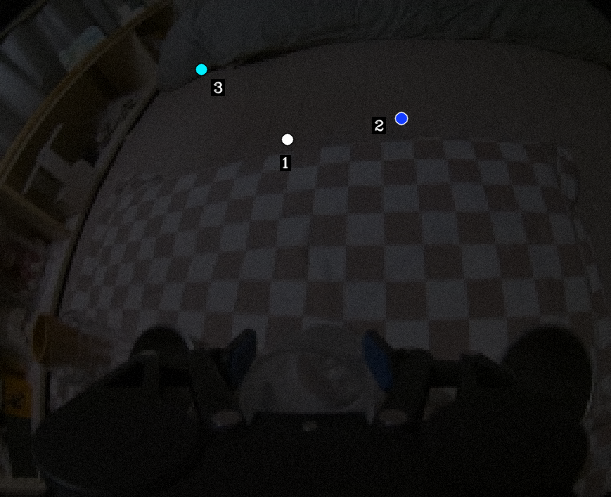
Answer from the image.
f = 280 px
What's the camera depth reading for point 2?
45.4 cm from the camera.

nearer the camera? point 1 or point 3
The nearer one is point 1.

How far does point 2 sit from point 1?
roughly 21.9 cm

